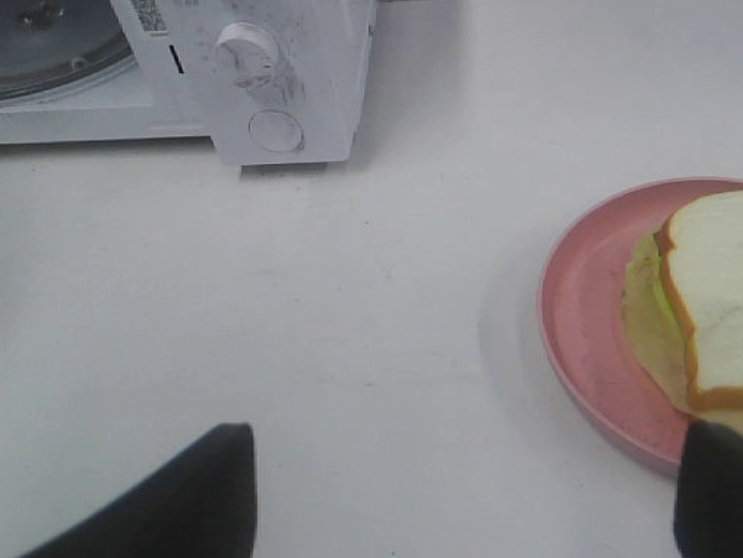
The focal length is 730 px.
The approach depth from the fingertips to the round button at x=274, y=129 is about 40 cm.
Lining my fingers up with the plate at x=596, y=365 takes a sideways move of 8 cm right.
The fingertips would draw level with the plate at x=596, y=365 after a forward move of 27 cm.
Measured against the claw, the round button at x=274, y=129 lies left.
